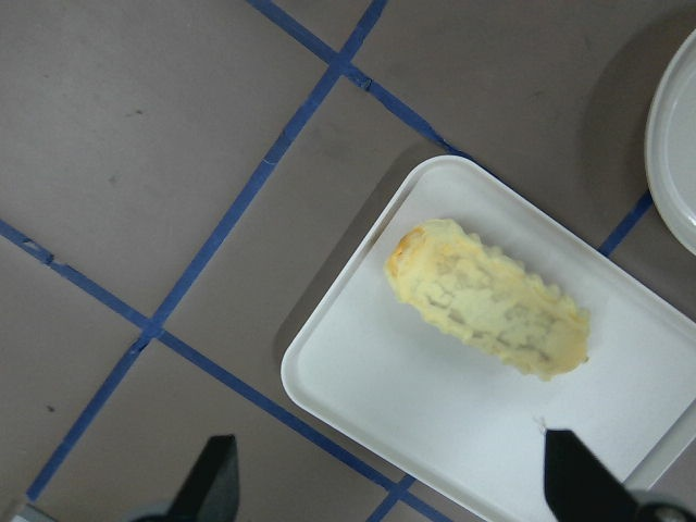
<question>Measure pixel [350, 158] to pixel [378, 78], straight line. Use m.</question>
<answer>0.06 m</answer>
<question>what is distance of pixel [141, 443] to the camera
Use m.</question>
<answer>0.40 m</answer>
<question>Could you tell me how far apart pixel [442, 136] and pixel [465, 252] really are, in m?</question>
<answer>0.09 m</answer>
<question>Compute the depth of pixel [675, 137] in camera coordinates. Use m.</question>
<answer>0.35 m</answer>
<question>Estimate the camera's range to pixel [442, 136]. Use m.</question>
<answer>0.36 m</answer>
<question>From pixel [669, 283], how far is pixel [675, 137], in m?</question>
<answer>0.11 m</answer>
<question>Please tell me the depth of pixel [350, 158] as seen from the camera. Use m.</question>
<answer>0.36 m</answer>
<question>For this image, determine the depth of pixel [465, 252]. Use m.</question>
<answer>0.34 m</answer>
